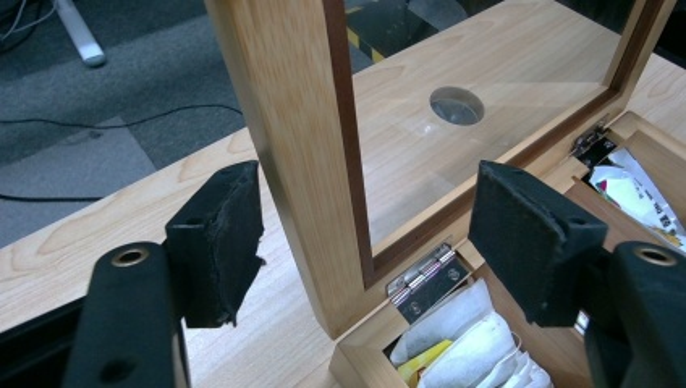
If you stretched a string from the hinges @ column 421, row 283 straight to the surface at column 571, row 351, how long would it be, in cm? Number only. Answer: 6.8
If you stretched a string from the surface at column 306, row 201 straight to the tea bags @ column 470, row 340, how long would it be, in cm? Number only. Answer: 11.3
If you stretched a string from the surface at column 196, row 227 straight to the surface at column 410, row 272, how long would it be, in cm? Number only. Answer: 9.7
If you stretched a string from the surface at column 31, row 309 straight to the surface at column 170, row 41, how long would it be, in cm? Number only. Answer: 143.4
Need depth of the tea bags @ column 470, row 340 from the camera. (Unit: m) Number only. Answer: 0.158
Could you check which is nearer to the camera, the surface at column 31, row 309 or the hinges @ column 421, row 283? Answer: hinges @ column 421, row 283
